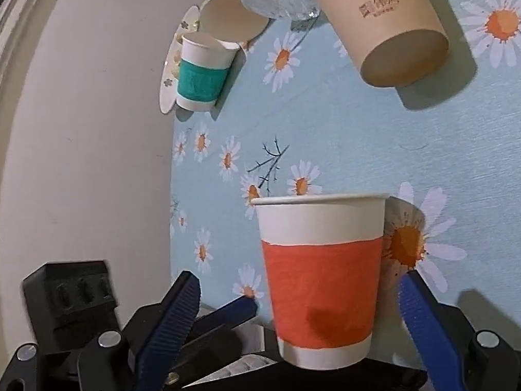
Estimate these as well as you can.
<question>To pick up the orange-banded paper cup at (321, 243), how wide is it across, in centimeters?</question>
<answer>5.6 cm</answer>
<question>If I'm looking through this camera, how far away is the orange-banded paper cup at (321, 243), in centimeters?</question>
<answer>13.8 cm</answer>
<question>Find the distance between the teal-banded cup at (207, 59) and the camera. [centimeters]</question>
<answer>33.6 cm</answer>
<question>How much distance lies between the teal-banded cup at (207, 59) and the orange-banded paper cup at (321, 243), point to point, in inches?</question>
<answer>11.5 in</answer>
